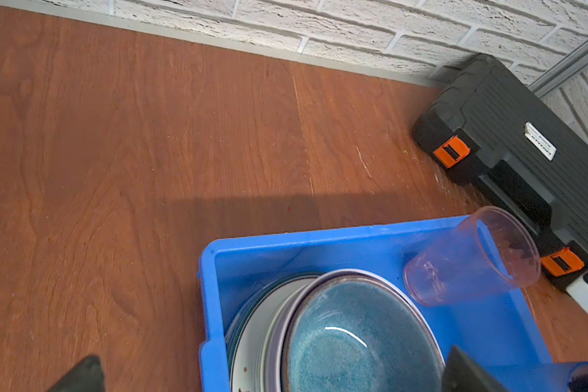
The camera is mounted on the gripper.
Input: Work out how far the gripper fingertips are from the blue-grey bowl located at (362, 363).
Output: The gap is 275 mm.
